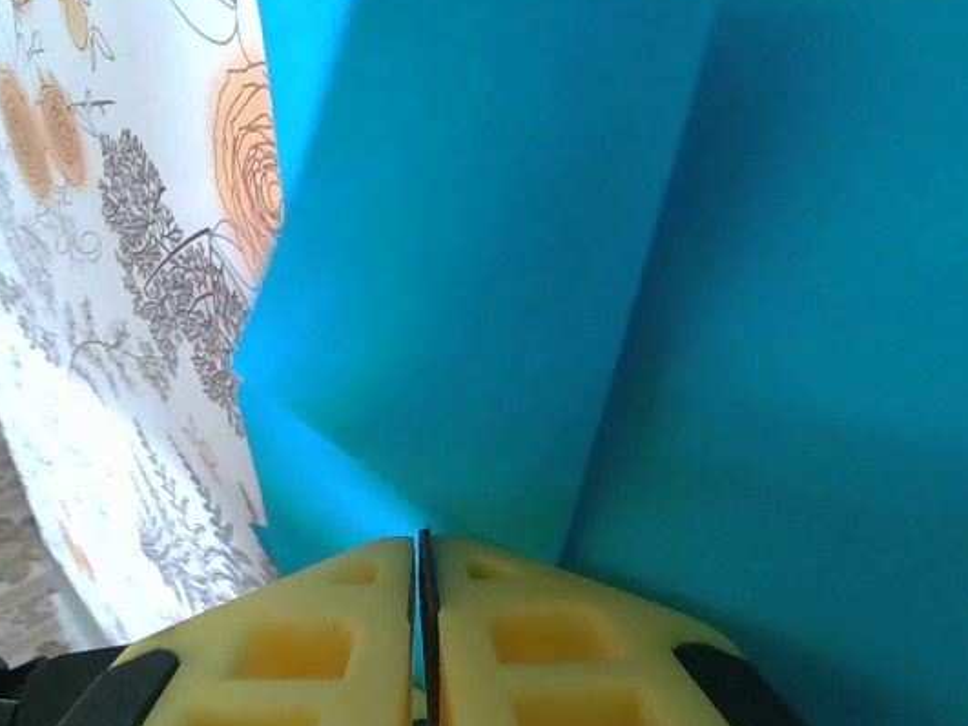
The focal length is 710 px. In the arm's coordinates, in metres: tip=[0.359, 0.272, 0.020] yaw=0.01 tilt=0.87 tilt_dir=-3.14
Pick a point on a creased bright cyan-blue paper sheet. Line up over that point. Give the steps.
Creased bright cyan-blue paper sheet: at (792, 473)
Going straight down, the gripper lands at: (469, 534)
Error right in the picture ≈ 0.037 m
Error up in the picture ≈ 0.033 m
Picture right, in the arm's axes = (cos(yaw), sin(yaw)) = (cos(0.01), sin(0.01)) = (1.000, 0.010)
Picture up, in the arm's axes = (-sin(yaw), cos(yaw)) = (-0.010, 1.000)
Move = error right * picture right + error up * picture up = 0.037 * (1.000, 0.010) + 0.033 * (-0.010, 1.000) = (0.037, 0.033) m
Goal = tip + move = (0.359, 0.272) + (0.037, 0.033) = (0.396, 0.305) m
Length of the move = sqrt(0.037^2 + 0.033^2) = 0.050 m
Lined up already (within 0.02 m)? 0.050 >= 0.02, so no
